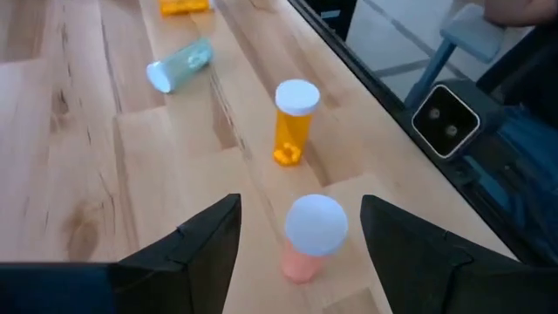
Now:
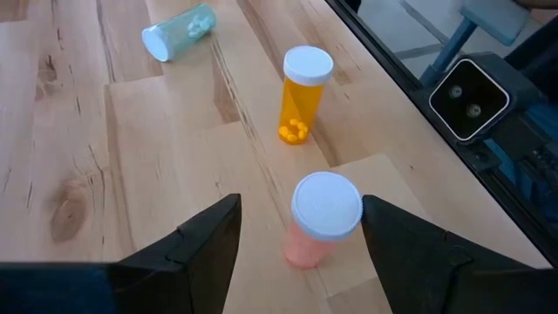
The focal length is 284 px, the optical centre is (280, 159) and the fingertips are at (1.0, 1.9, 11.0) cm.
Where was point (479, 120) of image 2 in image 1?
[456, 139]
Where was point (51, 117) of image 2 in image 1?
[65, 148]
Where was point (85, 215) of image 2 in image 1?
[98, 239]
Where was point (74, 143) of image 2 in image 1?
[86, 171]
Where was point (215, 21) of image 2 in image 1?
[213, 52]
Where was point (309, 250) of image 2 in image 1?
[304, 266]
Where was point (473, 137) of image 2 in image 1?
[453, 154]
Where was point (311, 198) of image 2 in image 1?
[303, 215]
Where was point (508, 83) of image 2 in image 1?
[478, 106]
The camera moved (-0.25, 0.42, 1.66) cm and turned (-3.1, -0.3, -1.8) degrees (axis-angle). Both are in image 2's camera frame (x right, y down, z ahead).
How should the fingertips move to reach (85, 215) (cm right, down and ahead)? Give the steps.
Same point in image 1: (98, 239)
Lens distortion: small
With the camera's turn undone = (98, 239) rotated by (3.1, 0.3, 1.8) degrees = (100, 217)
Parallax in x = 100 - 85 = 15 px
Pixels from centre = 100 - 280 = -180 px
Depth = (focal length · move right - pixels from centre · move ahead) / parallax = (284 · (-0.25) - (-180) · 1.66) / 15 = (-71 - (-298.8)) / 15 = 227.8 / 15 = 15.2 cm
Right of the camera ≈ -10.6 cm
Down from the camera ≈ 3.1 cm
Offset = (right, down, depth) - fingertips = (-10.6, 3.1, 15.2) - (1.0, 1.9, 11.0) = (-11.6, 1.2, 4.2) cm
Would the fingertips close on that exact spot? no
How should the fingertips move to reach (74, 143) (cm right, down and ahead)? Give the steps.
Same point in image 1: (86, 171)
Lens distortion: small
With the camera's turn undone = (86, 171) rotated by (3.1, 0.3, 1.8) degrees = (88, 150)
Parallax in x = 88 - 74 = 14 px
Pixels from centre = 88 - 280 = -192 px
Depth = (focal length · move right - pixels from centre · move ahead) / parallax = (284 · (-0.25) - (-192) · 1.66) / 14 = (-71 - (-318.72)) / 14 = 247.72 / 14 = 17.7 cm
Right of the camera ≈ -13.1 cm
Down from the camera ≈ -1.0 cm
Offset = (right, down, depth) - fingertips = (-13.1, -1.0, 17.7) - (1.0, 1.9, 11.0) = (-14.1, -2.9, 6.7) cm
Would the fingertips close on that exact spot? no
